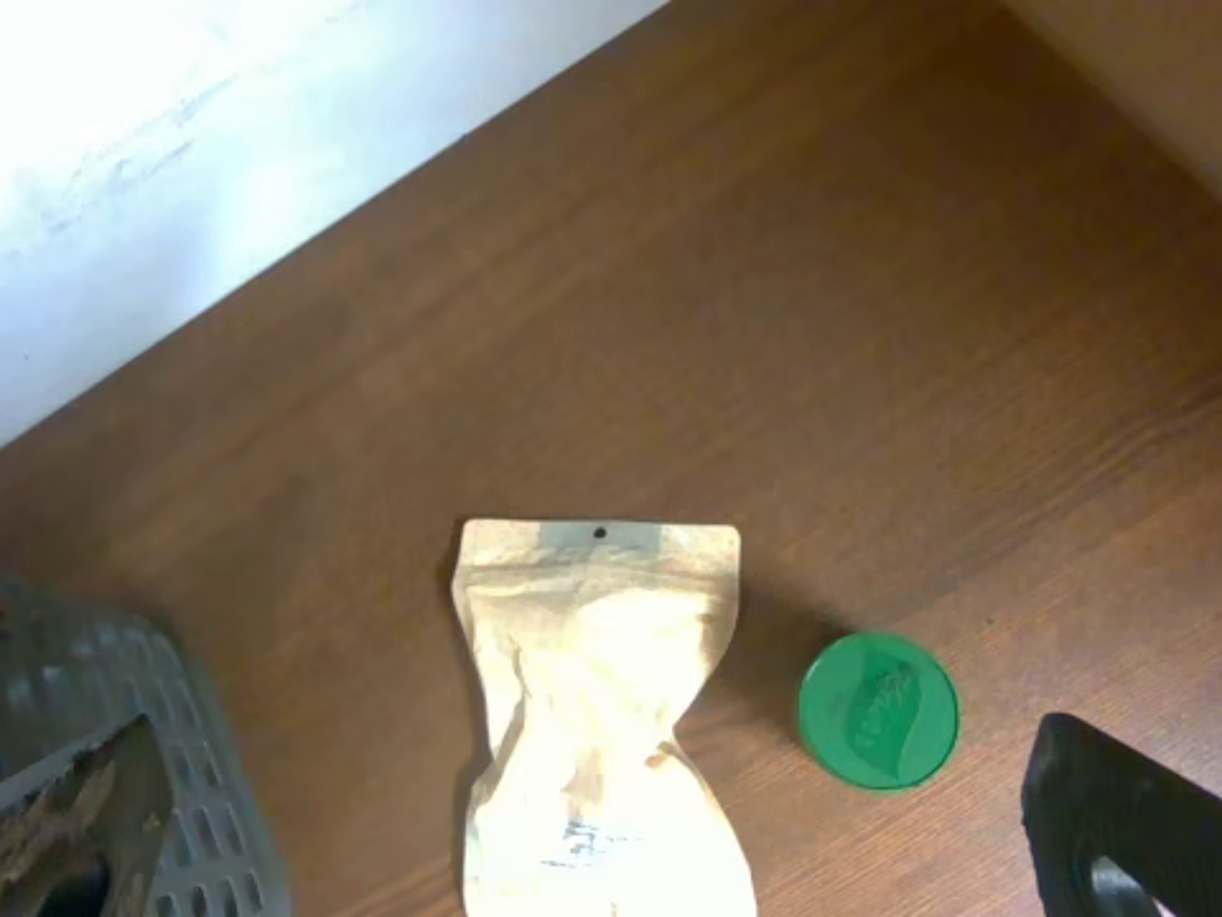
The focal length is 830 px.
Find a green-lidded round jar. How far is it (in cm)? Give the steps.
Location: (879, 709)
Edges: (798, 710), (958, 710)
Apparent size = 958 - 798 = 160 px
Actual size: about 6.5 cm
Depth = focal length * actual size / apparent size = 830 * 6.5 / 160 = 33.7 cm
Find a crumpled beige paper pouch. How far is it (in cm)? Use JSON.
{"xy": [599, 714], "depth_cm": 40.8}
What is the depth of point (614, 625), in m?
0.424
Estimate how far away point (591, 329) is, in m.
0.514
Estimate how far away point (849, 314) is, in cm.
48.6
